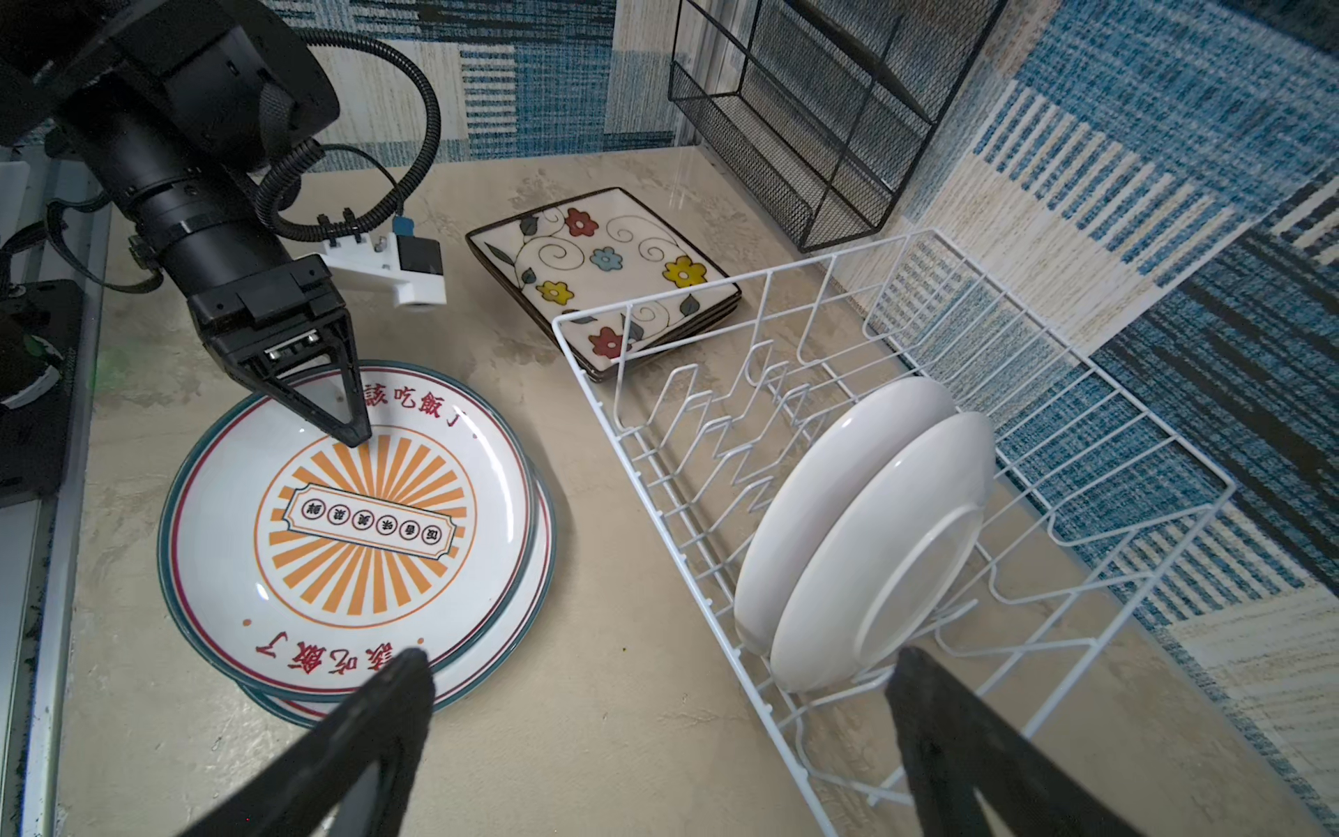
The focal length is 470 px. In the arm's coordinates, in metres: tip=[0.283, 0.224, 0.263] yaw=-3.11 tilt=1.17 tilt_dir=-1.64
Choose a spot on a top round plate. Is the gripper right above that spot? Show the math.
Top round plate: pixel (346, 521)
Going straight down, the gripper lands at: (574, 784)
Gap right in the picture ≈ -0.176 m
Gap up in the picture ≈ 0.135 m
Picture right, in the arm's axes = (cos(yaw), sin(yaw)) = (cos(-3.11), sin(-3.11)) = (-1.000, -0.032)
Picture up, in the arm's axes = (-sin(yaw), cos(yaw)) = (0.032, -1.000)
Move = gap right × picture right + gap up × picture up = -0.176 × (-1.000, -0.032) + 0.135 × (0.032, -1.000) = (0.180, -0.129) m
Goal = tip + move = (0.283, 0.224) + (0.180, -0.129) = (0.463, 0.095) m
Distance to move = √(0.180² + (-0.129)²) = 0.221 m
Lined up (within 0.02 m)? 0.221 ≥ 0.02, so no
